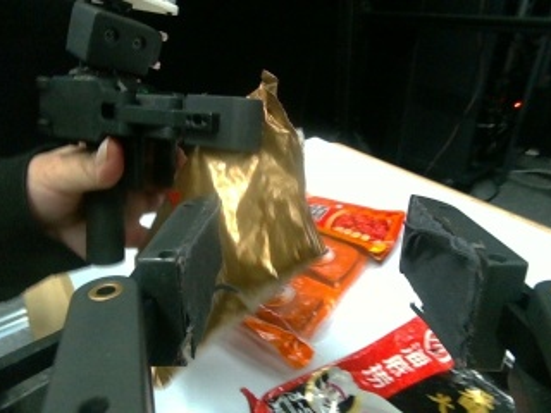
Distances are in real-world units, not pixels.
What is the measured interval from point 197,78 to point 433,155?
1036 millimetres

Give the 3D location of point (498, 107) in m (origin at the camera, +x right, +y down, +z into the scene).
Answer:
(1.061, -0.471, 1.771)

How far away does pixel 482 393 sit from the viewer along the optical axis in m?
0.28

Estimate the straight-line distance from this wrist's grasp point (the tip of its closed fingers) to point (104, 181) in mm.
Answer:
130

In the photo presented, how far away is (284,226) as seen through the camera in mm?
149

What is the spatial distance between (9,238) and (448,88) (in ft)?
5.06

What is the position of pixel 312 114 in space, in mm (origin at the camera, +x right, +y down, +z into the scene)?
(164, -407, 1654)

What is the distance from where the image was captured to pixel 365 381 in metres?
0.28

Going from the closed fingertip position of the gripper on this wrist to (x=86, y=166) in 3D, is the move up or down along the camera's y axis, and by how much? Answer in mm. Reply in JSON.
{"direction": "up", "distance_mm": 28}

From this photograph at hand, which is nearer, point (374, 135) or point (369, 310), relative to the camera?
point (369, 310)

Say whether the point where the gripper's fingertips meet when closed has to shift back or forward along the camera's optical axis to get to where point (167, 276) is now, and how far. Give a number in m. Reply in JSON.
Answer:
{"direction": "back", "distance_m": 0.043}

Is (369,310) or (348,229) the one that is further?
(348,229)

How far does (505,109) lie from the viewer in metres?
1.77

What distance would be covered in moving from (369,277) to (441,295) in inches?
13.15

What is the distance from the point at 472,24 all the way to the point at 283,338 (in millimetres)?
1155

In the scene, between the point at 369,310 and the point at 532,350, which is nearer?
the point at 532,350

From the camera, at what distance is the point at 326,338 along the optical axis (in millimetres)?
342

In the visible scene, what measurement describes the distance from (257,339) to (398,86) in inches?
55.38

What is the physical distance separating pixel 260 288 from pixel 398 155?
5.361ft

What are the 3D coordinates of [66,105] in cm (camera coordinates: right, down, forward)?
(-10.4, -5.0, 18.4)

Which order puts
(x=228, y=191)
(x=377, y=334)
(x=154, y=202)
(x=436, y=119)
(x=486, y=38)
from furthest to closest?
(x=436, y=119), (x=486, y=38), (x=377, y=334), (x=154, y=202), (x=228, y=191)

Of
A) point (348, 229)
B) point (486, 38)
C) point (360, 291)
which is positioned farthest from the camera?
point (486, 38)

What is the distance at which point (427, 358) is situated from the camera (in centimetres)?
29.9

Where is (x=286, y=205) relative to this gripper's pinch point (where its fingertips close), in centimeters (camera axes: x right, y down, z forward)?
(-0.4, -0.7, 3.8)

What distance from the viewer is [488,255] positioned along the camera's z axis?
69 mm

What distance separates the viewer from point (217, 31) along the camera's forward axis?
3.833ft

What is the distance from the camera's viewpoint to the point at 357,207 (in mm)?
500
